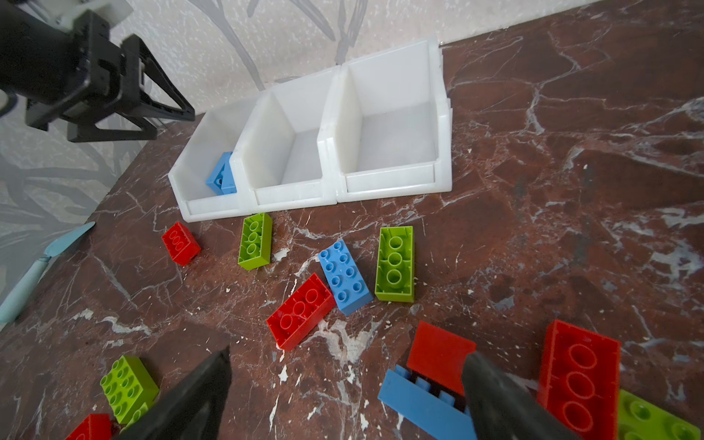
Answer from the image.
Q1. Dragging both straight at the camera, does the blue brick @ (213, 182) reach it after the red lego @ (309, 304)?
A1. yes

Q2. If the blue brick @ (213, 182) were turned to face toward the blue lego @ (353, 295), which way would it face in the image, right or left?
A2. right

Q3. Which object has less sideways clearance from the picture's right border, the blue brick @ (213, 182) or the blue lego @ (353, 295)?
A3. the blue lego

